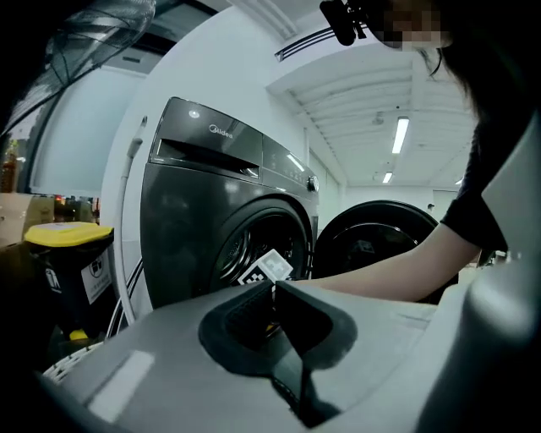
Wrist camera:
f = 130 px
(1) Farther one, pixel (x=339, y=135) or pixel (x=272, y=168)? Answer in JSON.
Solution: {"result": "pixel (x=339, y=135)"}
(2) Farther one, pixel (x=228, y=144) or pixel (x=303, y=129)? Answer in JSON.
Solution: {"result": "pixel (x=303, y=129)"}
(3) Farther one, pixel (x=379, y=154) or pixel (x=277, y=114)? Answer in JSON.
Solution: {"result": "pixel (x=379, y=154)"}
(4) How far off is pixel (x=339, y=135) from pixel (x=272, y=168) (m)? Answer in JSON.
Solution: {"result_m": 3.23}
